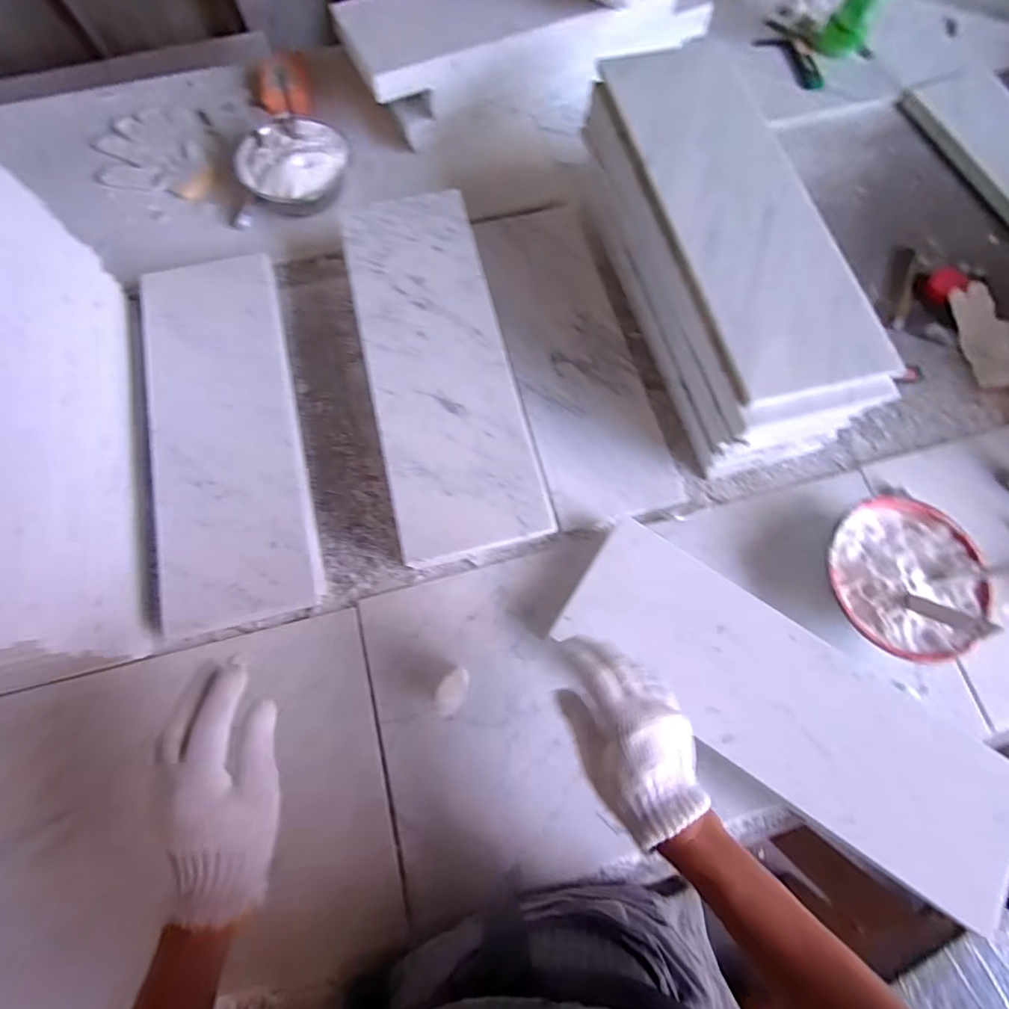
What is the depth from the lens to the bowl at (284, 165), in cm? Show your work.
Edges: (233, 163), (348, 163)
Actual size across the view ≈ 16.2 cm
Size in pixels = 348 - 233 = 115 px
Focal length ≈ 480 px
Depth = focal length * actual size / size in pixels = 480 * 16.2 / 115 = 67.6 cm
